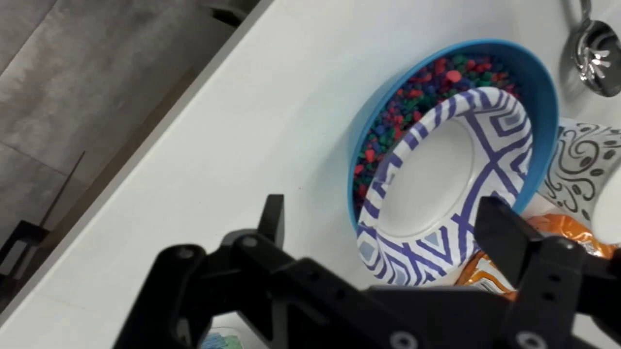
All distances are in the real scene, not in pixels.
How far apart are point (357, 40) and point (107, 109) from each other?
0.960 m

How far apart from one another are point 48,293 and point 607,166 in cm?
40.7

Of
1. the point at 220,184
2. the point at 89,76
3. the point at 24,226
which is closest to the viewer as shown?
the point at 220,184

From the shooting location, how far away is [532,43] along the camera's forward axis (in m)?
0.314

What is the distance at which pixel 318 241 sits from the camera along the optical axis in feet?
1.078

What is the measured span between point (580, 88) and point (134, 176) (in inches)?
16.39

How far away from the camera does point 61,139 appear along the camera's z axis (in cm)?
99.8

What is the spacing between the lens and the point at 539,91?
25.8 cm

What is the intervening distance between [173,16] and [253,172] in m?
0.865

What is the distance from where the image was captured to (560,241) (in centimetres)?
11.6

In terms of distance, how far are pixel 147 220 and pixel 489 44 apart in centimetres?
26.2

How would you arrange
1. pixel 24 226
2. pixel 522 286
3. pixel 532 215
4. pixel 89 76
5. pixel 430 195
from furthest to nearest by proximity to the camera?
pixel 24 226, pixel 89 76, pixel 532 215, pixel 430 195, pixel 522 286

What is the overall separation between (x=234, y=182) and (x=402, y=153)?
0.422ft

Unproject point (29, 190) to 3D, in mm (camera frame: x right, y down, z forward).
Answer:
(-821, 43, 1031)

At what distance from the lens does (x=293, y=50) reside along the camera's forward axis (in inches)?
9.74

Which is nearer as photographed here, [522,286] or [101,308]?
[522,286]

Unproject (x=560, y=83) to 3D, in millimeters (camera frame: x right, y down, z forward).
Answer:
(239, -90, 345)

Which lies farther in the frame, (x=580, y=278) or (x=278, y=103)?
(x=278, y=103)

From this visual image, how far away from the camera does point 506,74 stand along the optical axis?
0.250 meters

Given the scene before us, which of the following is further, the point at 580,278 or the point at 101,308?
the point at 101,308

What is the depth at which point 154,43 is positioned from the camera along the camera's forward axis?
3.173 feet

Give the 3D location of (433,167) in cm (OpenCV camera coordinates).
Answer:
(11.2, -0.8, 32.9)

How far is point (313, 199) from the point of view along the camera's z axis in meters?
0.307
